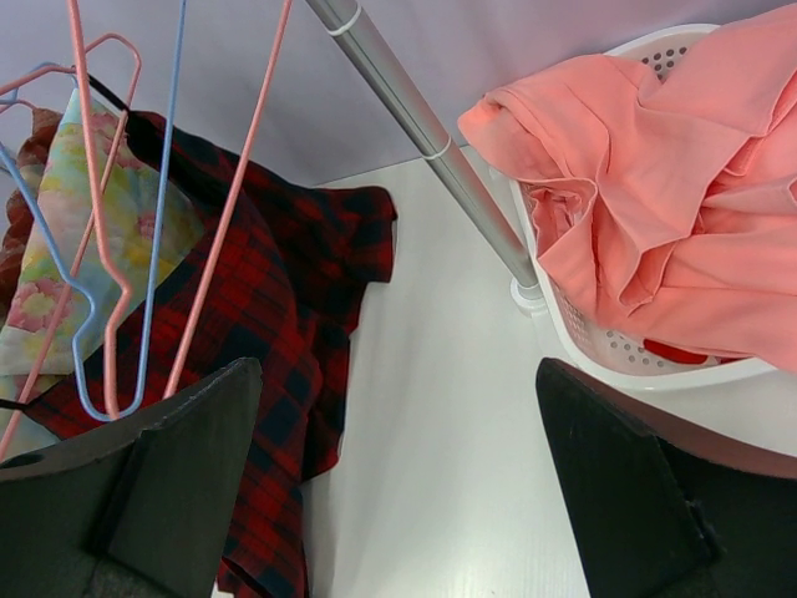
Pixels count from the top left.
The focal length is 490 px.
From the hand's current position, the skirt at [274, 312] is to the left.
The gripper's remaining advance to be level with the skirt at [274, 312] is 22.1cm.
